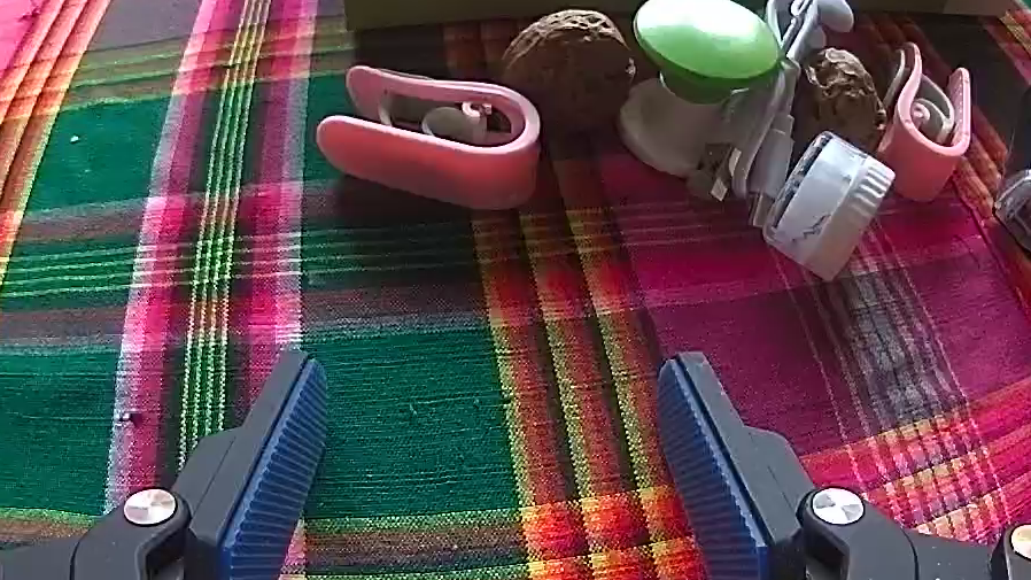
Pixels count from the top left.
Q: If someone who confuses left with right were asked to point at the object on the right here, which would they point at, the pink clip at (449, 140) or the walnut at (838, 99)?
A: The pink clip
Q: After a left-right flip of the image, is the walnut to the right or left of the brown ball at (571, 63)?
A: Left
